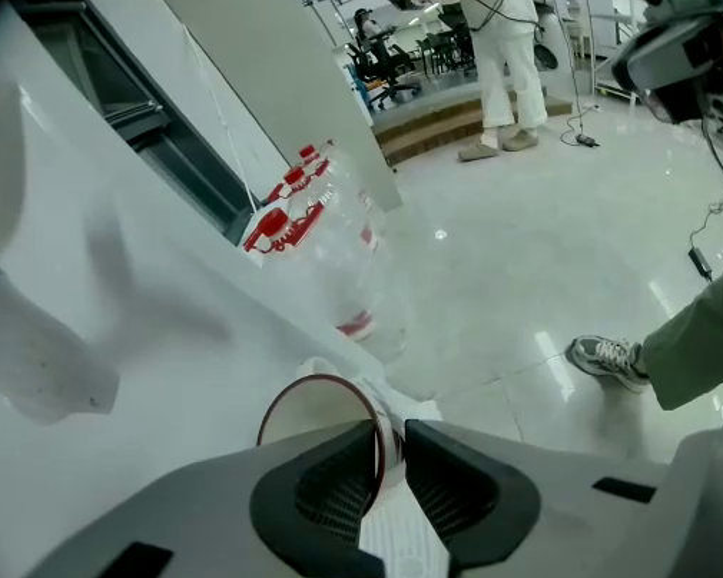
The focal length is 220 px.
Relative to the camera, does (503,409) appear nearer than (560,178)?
Yes

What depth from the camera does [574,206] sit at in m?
0.66

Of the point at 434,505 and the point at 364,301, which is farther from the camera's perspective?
the point at 364,301

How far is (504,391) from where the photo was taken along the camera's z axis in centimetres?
45.5

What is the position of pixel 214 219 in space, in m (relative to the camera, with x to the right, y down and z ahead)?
(-0.874, -0.424, 1.166)

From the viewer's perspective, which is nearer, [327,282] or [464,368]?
[327,282]

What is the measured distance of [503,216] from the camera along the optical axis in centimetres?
82.4

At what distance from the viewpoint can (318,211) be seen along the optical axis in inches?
17.07

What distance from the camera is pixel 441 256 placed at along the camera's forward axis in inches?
33.75

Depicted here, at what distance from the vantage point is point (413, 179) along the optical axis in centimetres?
139.9

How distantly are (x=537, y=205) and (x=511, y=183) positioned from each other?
0.24 meters

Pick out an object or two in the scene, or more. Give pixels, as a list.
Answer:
- cup (314, 415)

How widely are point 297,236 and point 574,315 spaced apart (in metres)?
0.77

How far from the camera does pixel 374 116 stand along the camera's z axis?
2165 mm

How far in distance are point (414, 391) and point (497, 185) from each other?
3.623 ft

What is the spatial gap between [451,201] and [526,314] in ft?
2.46

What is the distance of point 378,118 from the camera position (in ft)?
6.79

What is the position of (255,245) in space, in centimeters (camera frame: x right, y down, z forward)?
(-25.9, -11.0, 51.3)
